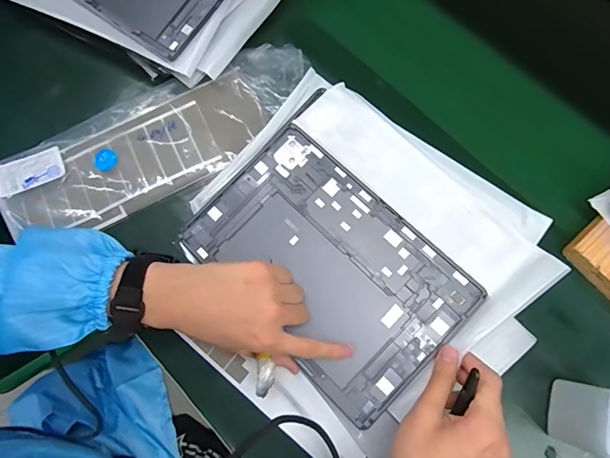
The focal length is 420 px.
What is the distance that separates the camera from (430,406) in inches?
13.11

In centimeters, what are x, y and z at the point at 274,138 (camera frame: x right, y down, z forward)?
(-3.2, -9.5, 43.7)

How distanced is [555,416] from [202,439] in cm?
38.9

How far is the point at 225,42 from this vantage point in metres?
0.47

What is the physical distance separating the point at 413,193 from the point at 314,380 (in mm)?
207

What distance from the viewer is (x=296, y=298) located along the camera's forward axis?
38.0 cm

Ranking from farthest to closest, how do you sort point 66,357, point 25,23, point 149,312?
1. point 66,357
2. point 25,23
3. point 149,312

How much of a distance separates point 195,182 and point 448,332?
30.5 centimetres

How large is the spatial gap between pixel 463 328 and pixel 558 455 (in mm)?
149

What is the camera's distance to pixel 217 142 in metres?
0.46

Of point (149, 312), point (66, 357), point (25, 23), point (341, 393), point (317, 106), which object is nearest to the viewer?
point (149, 312)

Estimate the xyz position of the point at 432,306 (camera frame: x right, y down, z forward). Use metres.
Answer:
(0.117, 0.071, 0.388)

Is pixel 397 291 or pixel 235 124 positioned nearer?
pixel 397 291

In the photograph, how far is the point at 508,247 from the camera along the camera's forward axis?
0.39 metres

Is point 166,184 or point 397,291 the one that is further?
point 166,184

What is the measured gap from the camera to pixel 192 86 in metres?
0.48

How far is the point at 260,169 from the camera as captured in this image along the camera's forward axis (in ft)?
1.41

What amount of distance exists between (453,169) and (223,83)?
28.0 cm

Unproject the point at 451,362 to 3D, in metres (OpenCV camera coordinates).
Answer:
(0.124, 0.113, 0.355)

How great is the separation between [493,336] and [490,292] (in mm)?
51

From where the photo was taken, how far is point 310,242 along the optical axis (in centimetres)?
41.2

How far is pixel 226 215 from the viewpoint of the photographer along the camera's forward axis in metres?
0.42
